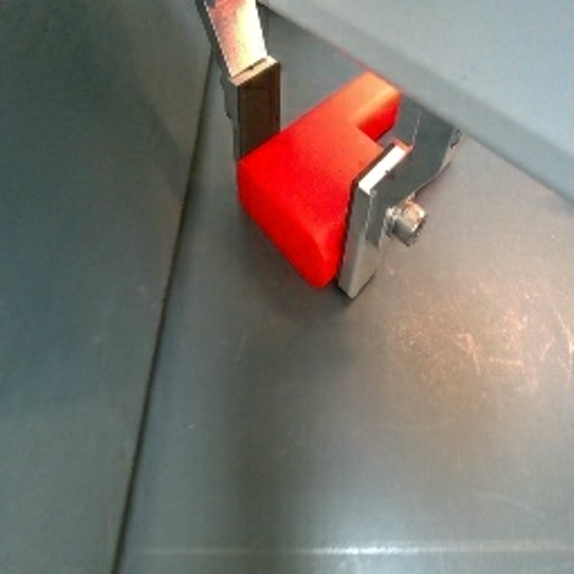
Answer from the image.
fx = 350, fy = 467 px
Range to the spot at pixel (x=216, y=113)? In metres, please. 0.186 m
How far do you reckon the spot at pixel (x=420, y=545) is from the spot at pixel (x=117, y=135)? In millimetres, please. 142 mm
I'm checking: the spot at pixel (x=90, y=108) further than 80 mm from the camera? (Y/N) Y
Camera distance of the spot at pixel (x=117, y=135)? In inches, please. 5.0 in
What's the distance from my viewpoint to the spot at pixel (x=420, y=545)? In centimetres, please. 10.1 cm
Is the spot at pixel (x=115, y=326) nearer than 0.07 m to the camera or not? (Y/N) N
